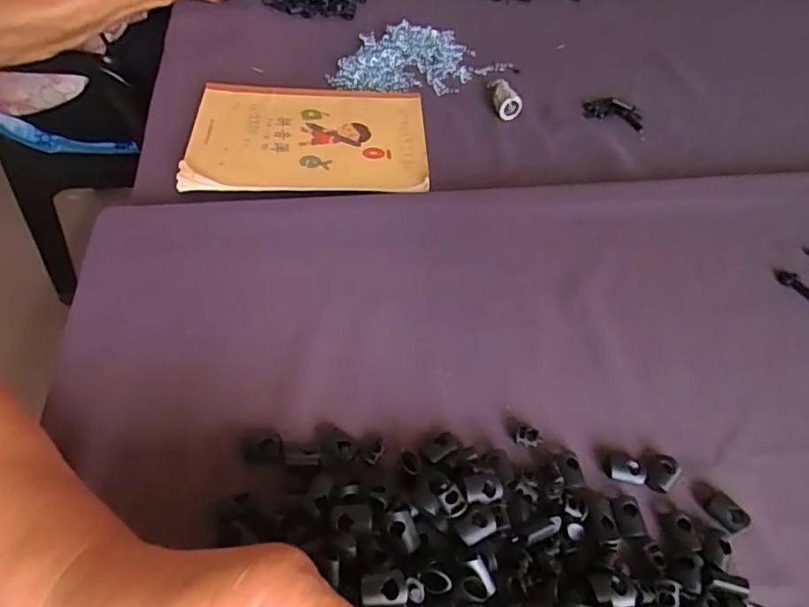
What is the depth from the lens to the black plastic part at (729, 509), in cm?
28.1
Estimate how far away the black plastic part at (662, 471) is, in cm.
29.3
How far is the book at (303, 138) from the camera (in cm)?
47.4
